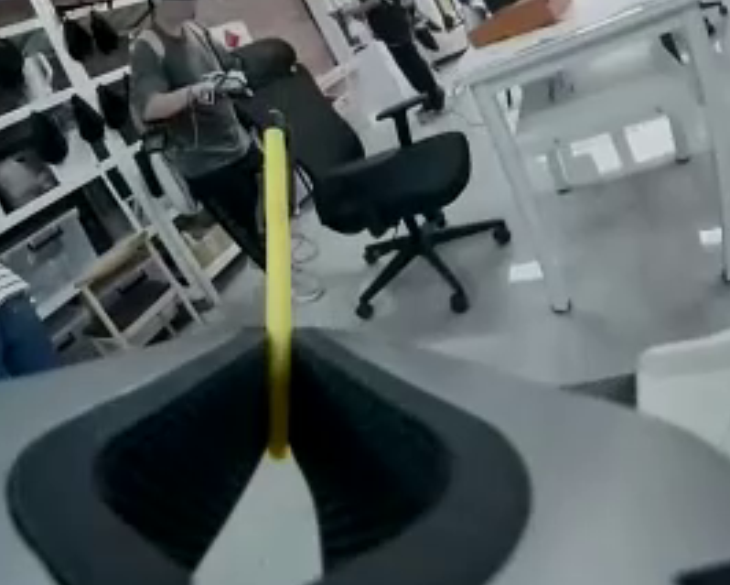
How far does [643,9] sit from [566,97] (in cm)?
36.7

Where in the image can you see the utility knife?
(278,248)

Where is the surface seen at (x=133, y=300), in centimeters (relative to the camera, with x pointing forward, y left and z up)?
(172.0, 101.4, -9.4)

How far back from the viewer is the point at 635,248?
132.4 centimetres

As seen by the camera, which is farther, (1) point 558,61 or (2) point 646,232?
(2) point 646,232

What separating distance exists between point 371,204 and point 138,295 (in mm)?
1164

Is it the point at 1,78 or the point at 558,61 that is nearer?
the point at 558,61

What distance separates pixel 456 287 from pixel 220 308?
1292 mm

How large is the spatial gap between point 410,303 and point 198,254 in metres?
1.26

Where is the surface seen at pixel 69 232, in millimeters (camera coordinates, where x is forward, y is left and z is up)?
(1588, 1319, 182)

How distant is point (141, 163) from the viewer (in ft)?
6.19

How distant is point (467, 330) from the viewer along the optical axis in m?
1.43

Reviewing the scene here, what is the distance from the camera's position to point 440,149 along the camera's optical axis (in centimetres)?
130.7

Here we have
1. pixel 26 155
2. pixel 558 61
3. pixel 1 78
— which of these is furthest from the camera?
pixel 26 155

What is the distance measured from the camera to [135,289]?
1.82m

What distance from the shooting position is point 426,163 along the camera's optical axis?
4.264ft

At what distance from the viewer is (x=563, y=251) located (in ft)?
4.90

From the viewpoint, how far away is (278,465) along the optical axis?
1.31 meters
